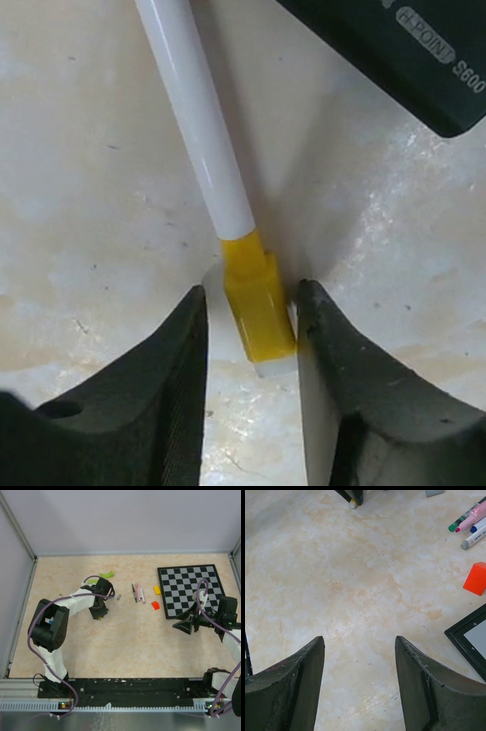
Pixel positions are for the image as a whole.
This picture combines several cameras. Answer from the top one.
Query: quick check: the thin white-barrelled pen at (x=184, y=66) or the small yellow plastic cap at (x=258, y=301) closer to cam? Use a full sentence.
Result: Of the thin white-barrelled pen at (x=184, y=66) and the small yellow plastic cap at (x=258, y=301), nearest the camera position is the thin white-barrelled pen.
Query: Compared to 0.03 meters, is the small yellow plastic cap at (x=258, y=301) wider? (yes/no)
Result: No.
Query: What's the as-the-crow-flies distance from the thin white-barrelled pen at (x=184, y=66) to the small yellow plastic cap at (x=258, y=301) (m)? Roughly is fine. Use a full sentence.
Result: A straight line from the thin white-barrelled pen at (x=184, y=66) to the small yellow plastic cap at (x=258, y=301) would be 0.06 meters long.
